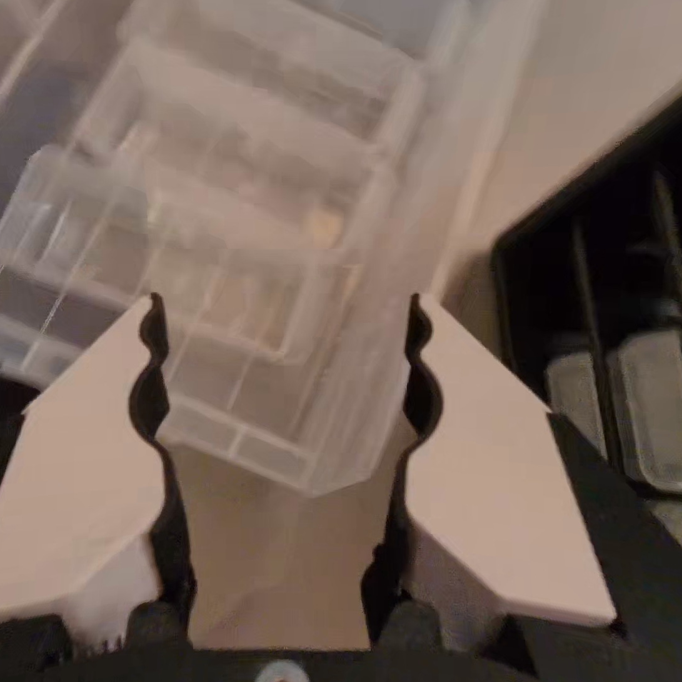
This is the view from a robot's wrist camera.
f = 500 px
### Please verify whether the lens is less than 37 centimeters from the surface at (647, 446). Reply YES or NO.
YES

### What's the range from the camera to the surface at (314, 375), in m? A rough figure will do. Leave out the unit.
0.27

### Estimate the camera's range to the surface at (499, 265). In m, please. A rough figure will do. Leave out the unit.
0.29

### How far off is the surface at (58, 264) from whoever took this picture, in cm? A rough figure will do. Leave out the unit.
25

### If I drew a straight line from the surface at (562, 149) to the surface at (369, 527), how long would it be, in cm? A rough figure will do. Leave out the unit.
26

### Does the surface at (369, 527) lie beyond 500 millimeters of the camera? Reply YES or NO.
NO

